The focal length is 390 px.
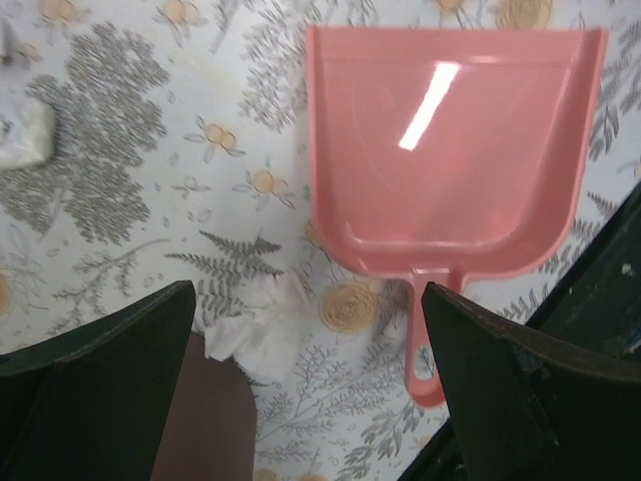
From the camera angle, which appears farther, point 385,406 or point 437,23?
point 385,406

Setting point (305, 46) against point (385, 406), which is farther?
point (385, 406)

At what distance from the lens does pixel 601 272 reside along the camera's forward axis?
252 mm

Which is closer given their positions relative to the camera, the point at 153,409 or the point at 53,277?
the point at 153,409

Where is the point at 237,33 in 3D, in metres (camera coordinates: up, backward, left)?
(0.105, -0.194, 0.037)

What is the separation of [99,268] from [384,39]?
0.693 feet

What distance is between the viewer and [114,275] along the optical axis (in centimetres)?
24.6

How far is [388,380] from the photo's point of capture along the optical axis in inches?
11.04

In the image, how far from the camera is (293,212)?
9.09 inches

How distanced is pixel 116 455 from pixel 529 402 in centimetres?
9.3

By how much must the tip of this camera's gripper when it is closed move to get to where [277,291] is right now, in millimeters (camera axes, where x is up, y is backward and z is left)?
(-11, -92, 20)

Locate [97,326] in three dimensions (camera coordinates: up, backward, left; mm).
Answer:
(-20, -97, 54)

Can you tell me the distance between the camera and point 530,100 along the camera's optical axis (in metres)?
0.207

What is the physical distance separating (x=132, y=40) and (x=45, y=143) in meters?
0.071

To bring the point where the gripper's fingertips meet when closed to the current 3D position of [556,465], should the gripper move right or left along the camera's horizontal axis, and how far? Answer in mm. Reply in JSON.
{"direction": "right", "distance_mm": 46}

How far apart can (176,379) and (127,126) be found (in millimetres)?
145

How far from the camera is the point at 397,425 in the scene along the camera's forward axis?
0.298 metres

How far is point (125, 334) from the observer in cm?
9.6

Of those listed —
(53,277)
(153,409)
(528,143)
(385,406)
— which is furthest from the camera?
(385,406)

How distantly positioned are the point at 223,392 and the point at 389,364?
114 millimetres

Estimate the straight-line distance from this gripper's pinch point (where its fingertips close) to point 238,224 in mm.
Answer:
99

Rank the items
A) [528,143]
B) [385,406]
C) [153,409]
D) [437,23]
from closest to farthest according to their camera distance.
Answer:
[153,409], [437,23], [528,143], [385,406]

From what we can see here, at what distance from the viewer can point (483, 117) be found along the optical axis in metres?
0.210

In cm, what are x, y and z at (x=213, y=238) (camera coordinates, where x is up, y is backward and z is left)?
(0.3, -23.7, 5.9)

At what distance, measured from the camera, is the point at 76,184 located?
223mm

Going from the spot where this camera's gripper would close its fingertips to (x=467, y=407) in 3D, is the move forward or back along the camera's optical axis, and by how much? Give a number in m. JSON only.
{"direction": "back", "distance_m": 0.041}

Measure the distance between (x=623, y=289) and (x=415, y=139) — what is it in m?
0.178
